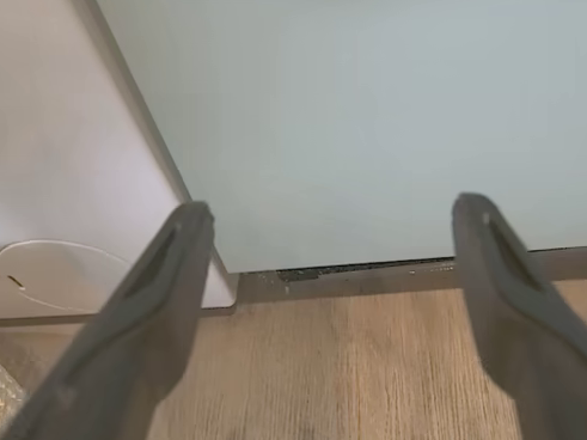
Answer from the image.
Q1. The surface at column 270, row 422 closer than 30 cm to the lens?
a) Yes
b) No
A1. b

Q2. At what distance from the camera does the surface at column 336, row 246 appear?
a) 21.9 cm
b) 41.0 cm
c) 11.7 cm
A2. b

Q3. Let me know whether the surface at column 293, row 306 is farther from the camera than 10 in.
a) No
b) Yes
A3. b

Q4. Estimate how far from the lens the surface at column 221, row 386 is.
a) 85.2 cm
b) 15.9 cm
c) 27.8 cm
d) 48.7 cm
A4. d

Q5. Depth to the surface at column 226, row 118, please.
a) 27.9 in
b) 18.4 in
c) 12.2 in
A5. c

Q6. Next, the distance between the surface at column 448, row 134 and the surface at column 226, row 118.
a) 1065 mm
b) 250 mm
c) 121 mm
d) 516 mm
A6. c

